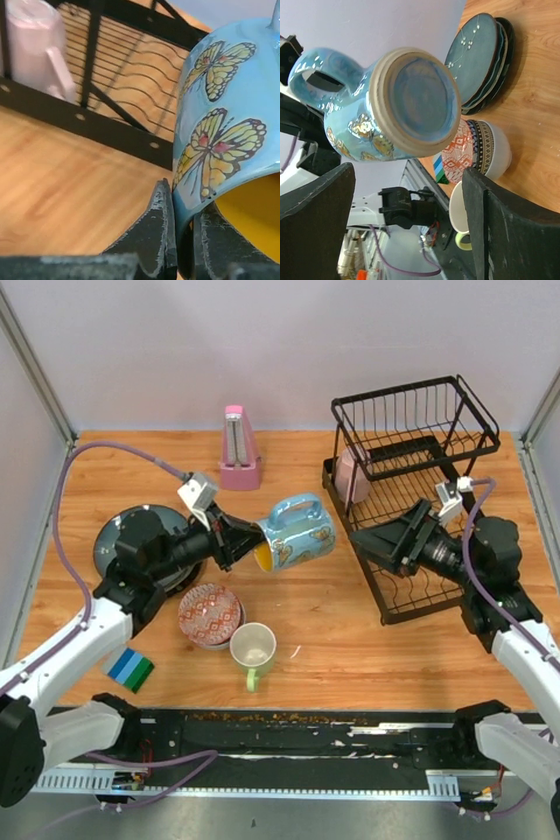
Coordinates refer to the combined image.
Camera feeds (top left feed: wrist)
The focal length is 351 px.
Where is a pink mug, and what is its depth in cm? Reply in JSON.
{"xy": [33, 44], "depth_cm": 38.6}
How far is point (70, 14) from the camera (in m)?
0.629
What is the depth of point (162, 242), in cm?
8.5
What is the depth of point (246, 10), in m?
0.772
